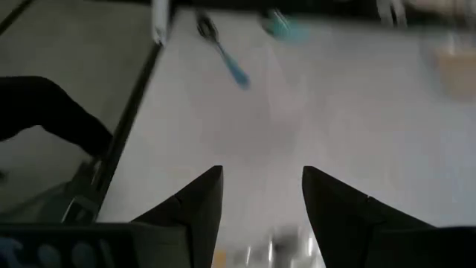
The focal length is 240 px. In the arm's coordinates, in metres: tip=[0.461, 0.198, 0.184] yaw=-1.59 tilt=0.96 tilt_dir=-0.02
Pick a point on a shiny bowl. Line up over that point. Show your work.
Shiny bowl: at (290, 244)
Where the gripper would land: (248, 247)
Error right in the picture ≈ 0.045 m
Error up in the picture ≈ 0.003 m
Picture right, in the arm's axes = (cos(yaw), sin(yaw)) = (cos(-1.59), sin(-1.59)) = (-0.019, -1.000)
Picture up, in the arm's axes = (-sin(yaw), cos(yaw)) = (1.000, -0.019)
Move = error right × picture right + error up × picture up = 0.045 × (-0.019, -1.000) + 0.003 × (1.000, -0.019) = (0.002, -0.045) m
Goal = tip + move = (0.461, 0.198) + (0.002, -0.045) = (0.463, 0.153) m
Length of the move = √(0.002² + (-0.045)²) = 0.045 m
Already lined up (within 0.02 m)? 0.045 ≥ 0.02, so no
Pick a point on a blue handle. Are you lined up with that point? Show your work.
Blue handle: at (221, 49)
Where the gripper would land: (248, 247)
Error right in the picture ≈ -0.042 m
Error up in the picture ≈ 0.312 m
Picture right, in the arm's axes = (cos(yaw), sin(yaw)) = (cos(-1.59), sin(-1.59)) = (-0.019, -1.000)
Picture up, in the arm's axes = (-sin(yaw), cos(yaw)) = (1.000, -0.019)
Move = error right × picture right + error up × picture up = -0.042 × (-0.019, -1.000) + 0.312 × (1.000, -0.019) = (0.313, 0.036) m
Goal = tip + move = (0.461, 0.198) + (0.313, 0.036) = (0.774, 0.234) m
Length of the move = √(0.313² + 0.036²) = 0.315 m
Lined up (within 0.02 m)? 0.315 ≥ 0.02, so no
